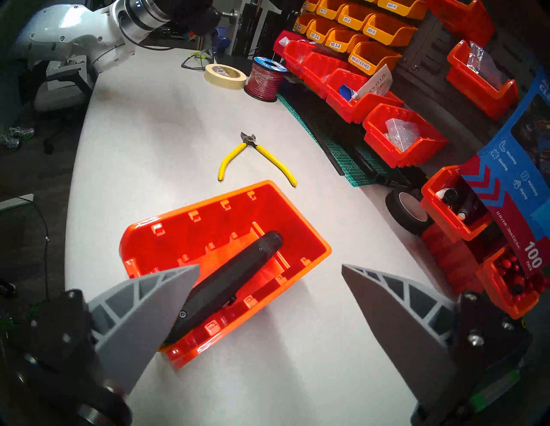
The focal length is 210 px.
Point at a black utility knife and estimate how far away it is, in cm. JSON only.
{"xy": [220, 286], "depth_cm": 15.9}
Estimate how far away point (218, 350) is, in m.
0.18
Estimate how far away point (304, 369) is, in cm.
19.0
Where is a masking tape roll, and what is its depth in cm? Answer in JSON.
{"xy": [214, 73], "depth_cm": 50.5}
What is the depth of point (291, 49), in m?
0.51
